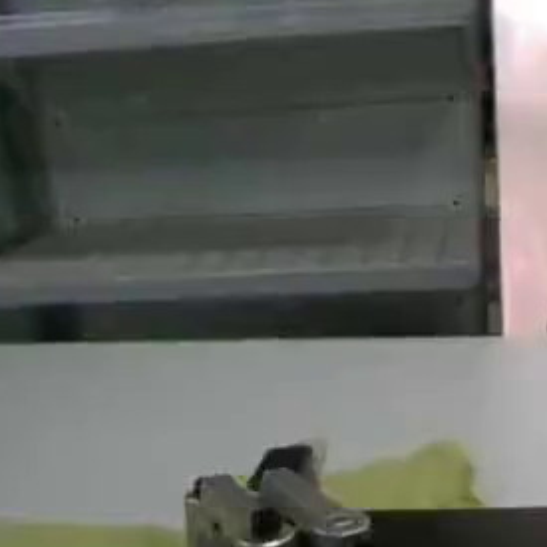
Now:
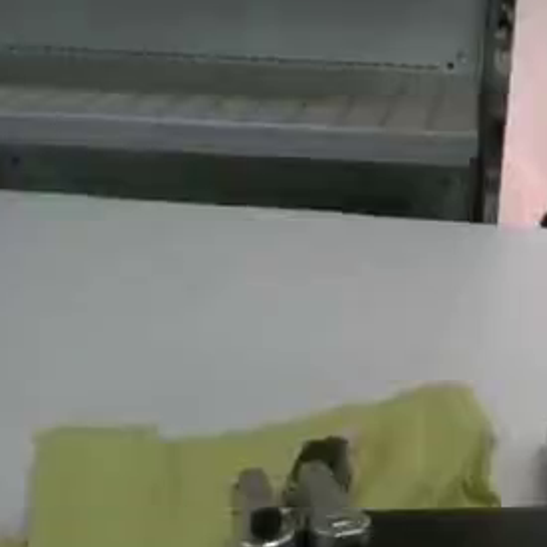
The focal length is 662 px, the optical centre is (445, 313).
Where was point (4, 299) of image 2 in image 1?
[156, 413]
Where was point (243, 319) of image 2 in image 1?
[315, 412]
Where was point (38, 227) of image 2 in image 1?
[164, 365]
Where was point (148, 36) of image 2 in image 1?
[203, 204]
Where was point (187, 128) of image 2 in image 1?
[244, 277]
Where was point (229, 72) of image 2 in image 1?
[272, 227]
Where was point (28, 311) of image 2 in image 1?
[174, 419]
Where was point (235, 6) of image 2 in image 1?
[274, 174]
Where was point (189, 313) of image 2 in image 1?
[279, 412]
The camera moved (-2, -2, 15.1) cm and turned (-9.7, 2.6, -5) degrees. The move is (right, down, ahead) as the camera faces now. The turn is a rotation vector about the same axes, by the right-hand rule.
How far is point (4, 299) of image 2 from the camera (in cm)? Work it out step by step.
Same point in image 1: (156, 413)
Lens distortion: small
Without the rotation = (156, 413) rotated by (9.7, -2.6, 5) degrees = (119, 274)
Shift in x = 119 − 4 = 115 px
Pixels from centre = 119 − 445 = -326 px
Depth = (focal length × move right − pixels from centre × move ahead) / shift = (662 × (-2) − (-326) × 15.1) / 115 = (-1324 − (-4922.6)) / 115 = 3598.6 / 115 = 31.3 cm
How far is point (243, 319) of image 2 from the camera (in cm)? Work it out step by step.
Same point in image 1: (315, 412)
Lens distortion: small
Without the rotation = (315, 412) rotated by (9.7, -2.6, 5) degrees = (282, 287)
Shift in x = 282 − 243 = 39 px
Pixels from centre = 282 − 445 = -163 px
Depth = (focal length × move right − pixels from centre × move ahead) / shift = (662 × (-2) − (-163) × 15.1) / 39 = (-1324 − (-2461.3)) / 39 = 1137.3 / 39 = 29.2 cm
